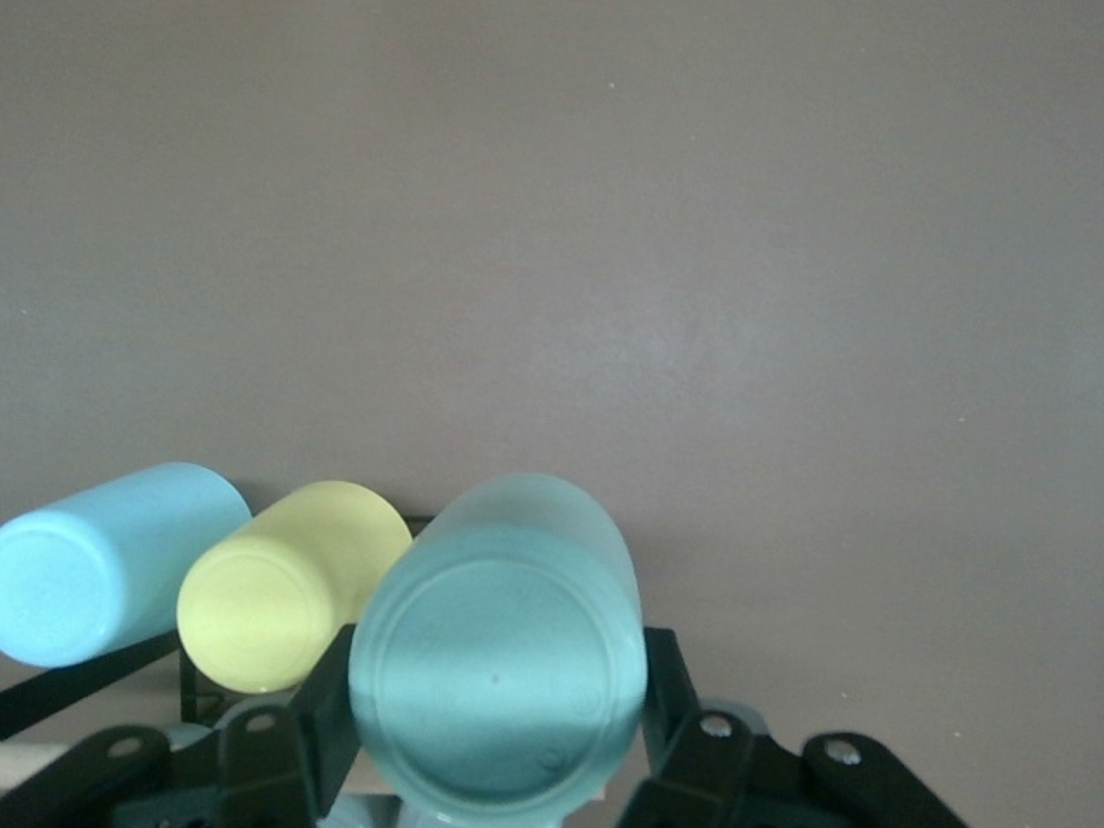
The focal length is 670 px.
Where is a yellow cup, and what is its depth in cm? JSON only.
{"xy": [283, 594], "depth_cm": 23.3}
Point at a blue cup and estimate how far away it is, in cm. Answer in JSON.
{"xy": [102, 580], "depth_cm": 23.4}
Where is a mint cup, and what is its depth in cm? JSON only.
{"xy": [501, 663], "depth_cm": 12.5}
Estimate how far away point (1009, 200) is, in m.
0.391
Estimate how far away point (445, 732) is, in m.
0.125
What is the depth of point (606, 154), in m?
0.398
